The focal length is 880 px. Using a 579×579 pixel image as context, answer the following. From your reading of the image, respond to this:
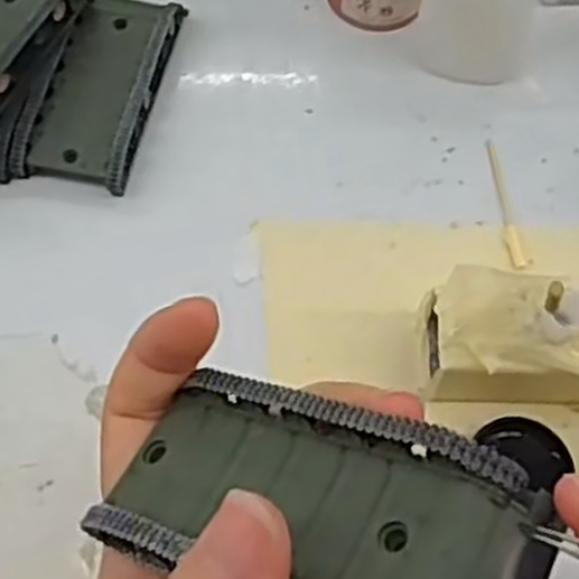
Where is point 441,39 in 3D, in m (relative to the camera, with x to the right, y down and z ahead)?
(0.061, -0.101, 0.347)

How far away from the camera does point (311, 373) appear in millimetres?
312

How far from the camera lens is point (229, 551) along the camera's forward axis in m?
0.159

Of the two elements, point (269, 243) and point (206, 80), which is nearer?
point (269, 243)

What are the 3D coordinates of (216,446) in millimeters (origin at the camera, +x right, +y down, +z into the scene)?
(-16, 35, 203)

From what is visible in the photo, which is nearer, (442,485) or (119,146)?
(442,485)

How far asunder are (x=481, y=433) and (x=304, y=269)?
8.7 cm

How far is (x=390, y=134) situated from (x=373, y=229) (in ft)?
0.145

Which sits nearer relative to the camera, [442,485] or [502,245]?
[442,485]

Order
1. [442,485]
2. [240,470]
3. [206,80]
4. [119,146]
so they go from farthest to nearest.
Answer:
[206,80], [119,146], [240,470], [442,485]

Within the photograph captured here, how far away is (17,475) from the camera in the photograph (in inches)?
11.75

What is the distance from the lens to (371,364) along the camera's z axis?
12.34 inches

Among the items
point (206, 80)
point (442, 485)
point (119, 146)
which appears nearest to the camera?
point (442, 485)

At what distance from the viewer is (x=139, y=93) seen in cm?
34.4

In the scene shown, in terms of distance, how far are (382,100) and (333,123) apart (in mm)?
24

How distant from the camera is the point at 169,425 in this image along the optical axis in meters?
0.215

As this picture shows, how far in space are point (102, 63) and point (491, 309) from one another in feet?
0.605

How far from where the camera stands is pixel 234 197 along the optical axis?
0.343 m

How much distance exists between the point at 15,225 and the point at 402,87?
0.543 ft

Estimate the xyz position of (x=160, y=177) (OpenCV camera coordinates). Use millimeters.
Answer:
(-50, -44, 346)

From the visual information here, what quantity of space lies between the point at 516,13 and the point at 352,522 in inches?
9.32

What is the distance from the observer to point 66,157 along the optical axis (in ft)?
1.109

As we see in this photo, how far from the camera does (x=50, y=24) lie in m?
0.341
